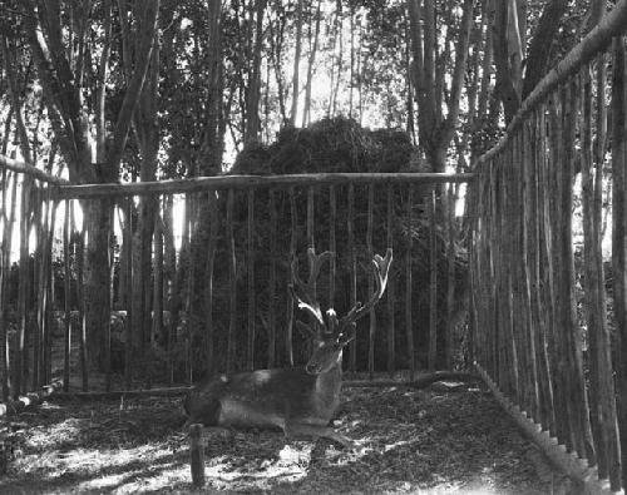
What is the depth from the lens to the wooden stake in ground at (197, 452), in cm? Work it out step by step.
Edges: (196, 424), (198, 488)
Actual size across the view ≈ 32.3 cm
Size in the image = √((198 - 196)² + (488 - 424)²) = 64 px
Focal length ≈ 810 px
Depth = focal length × actual size / size in the image = 810 × 32.3 / 64 = 408.8 cm
